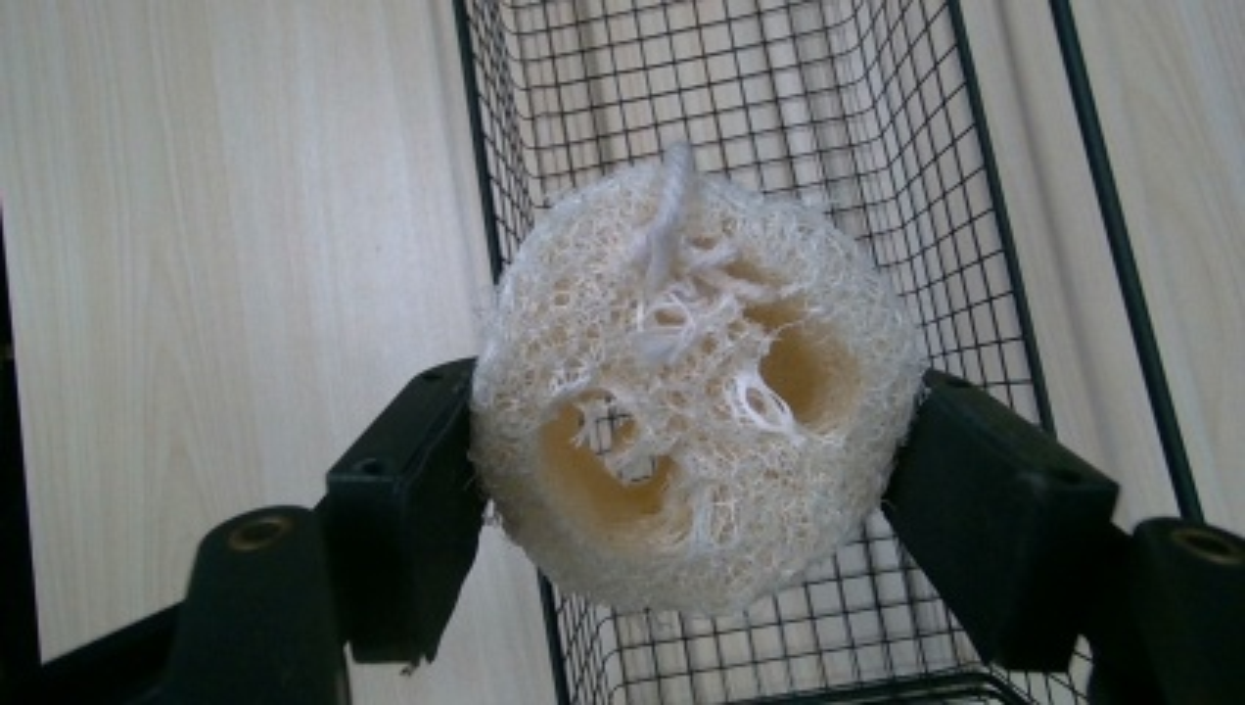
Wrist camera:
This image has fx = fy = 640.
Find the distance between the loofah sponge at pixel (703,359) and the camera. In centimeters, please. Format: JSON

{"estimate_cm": 7.9}

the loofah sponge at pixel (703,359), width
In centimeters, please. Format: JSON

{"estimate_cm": 5.6}

